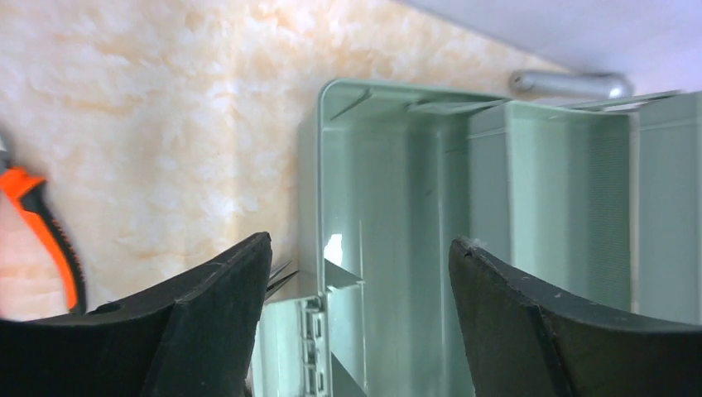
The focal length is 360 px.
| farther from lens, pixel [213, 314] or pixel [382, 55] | pixel [382, 55] |
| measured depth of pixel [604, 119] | 0.319 meters |
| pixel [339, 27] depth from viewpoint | 0.389 meters |
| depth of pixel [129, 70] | 0.306 meters |
